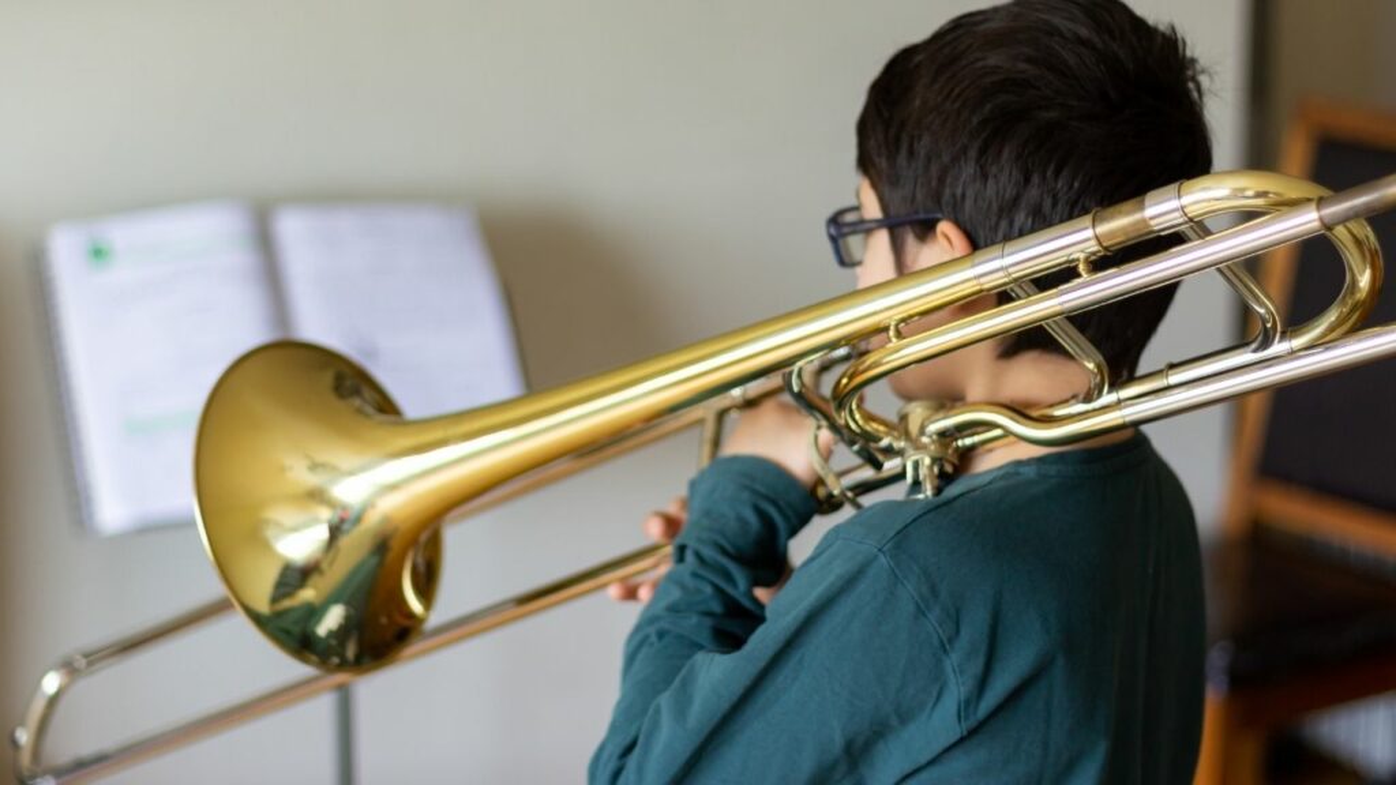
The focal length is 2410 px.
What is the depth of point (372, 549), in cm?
173.3
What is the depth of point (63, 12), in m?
2.228
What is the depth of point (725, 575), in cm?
161.3
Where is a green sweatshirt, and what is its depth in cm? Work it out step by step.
Position in the image: (926, 634)
Endpoints: (625, 668), (1199, 601)
Apparent span = sqrt((1199 - 625)**2 + (668 - 601)**2) = 578 px
Physical span ~ 35.4 cm
Depth = focal length * physical span / apparent span = 2410 * 35.4 / 578 = 147.6 cm
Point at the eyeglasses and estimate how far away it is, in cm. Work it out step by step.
Position in the image: (859, 229)
Endpoints: (829, 240), (938, 213)
Apparent span = sqrt((938 - 829)**2 + (240 - 213)**2) = 112 px
Physical span ~ 7.6 cm
Depth = focal length * physical span / apparent span = 2410 * 7.6 / 112 = 163.5 cm
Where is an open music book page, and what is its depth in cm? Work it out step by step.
Position in the image: (152, 345)
Endpoints: (112, 533), (179, 209)
Apparent span = sqrt((179 - 112)**2 + (533 - 209)**2) = 331 px
Physical span ~ 29.3 cm
Depth = focal length * physical span / apparent span = 2410 * 29.3 / 331 = 213.3 cm
